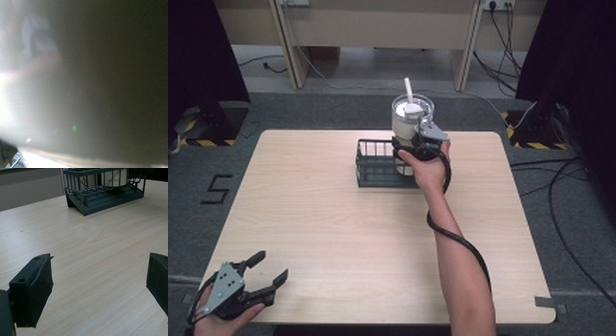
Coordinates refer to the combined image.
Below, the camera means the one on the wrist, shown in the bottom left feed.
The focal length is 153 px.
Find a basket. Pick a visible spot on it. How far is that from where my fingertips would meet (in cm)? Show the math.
Where the fingertips would meet: at (101, 262), depth ≈ 11.4 cm
Basket: at (104, 192), depth ≈ 47.4 cm
Forward = object depth - fingertip depth = 47.4 - 11.4 = 36.0 cm
Right of the fingertips ≈ 4.2 cm
Down from the fingertips ≈ -19.5 cm
Total distance = √(forward² + right² + down²) = √(36.0² + 4.2² + (-19.5)²) = 41.2 cm
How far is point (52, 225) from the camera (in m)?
0.374
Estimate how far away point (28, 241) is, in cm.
31.8
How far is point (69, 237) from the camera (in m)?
0.317
